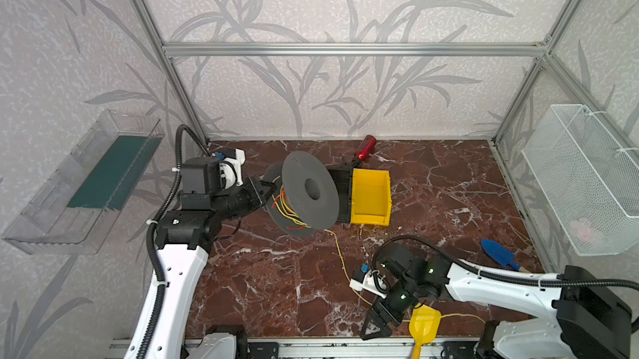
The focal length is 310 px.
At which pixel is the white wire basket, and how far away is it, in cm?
(608, 197), 63.1 cm
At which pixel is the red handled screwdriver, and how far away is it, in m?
(368, 145), 1.167 m
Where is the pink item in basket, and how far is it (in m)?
(582, 227), 0.744 m
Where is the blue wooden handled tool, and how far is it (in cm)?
(502, 255), 92.4 cm
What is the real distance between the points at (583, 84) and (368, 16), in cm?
63.4
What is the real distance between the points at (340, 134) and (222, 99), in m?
0.468
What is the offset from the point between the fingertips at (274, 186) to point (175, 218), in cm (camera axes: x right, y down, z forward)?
-10.8, 3.5, -23.8
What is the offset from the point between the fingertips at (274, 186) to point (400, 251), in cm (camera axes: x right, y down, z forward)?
28.1, 13.3, -6.8
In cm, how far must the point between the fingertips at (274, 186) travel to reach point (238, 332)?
32.1
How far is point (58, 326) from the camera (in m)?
0.633
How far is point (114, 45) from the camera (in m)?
0.792
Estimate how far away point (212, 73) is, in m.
1.050
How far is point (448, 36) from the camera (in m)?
0.962
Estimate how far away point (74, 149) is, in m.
0.668
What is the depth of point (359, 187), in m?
1.075
